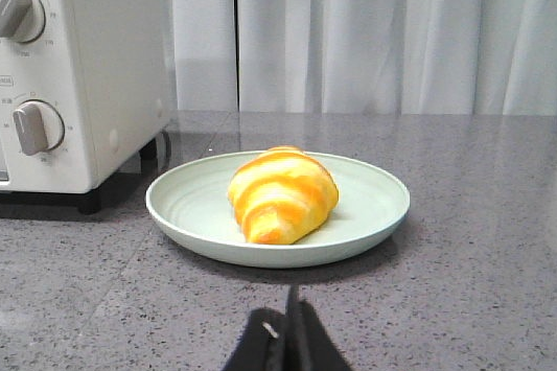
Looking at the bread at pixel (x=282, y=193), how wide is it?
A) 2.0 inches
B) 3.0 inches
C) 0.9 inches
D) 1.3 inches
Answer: B)
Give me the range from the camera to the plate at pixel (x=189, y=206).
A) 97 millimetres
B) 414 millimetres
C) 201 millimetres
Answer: B)
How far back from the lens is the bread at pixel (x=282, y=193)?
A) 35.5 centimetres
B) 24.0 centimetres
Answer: A)
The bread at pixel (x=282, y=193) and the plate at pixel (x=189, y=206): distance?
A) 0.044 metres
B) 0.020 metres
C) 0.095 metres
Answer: C)
